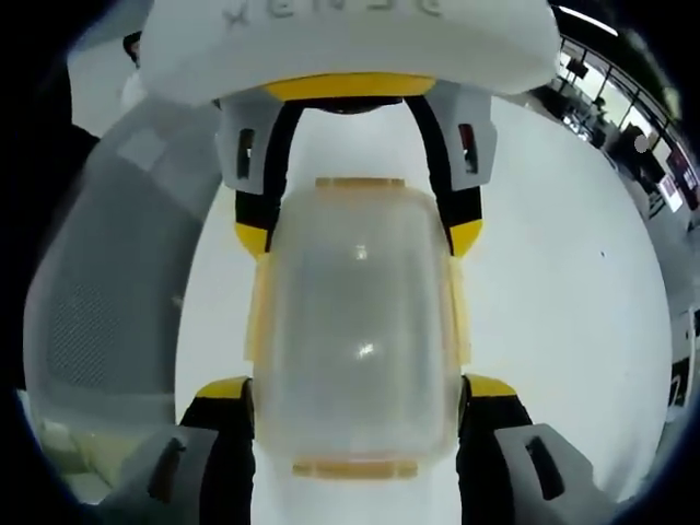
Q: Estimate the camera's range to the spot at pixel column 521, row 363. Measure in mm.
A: 168 mm.
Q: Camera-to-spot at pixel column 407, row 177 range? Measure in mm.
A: 255 mm.
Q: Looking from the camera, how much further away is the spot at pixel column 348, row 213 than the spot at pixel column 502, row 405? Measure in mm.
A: 113 mm.
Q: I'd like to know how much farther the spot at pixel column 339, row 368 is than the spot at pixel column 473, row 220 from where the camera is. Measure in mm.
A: 26 mm.
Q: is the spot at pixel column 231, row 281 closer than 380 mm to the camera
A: Yep.
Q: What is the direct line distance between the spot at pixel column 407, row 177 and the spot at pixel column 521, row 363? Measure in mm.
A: 239 mm.
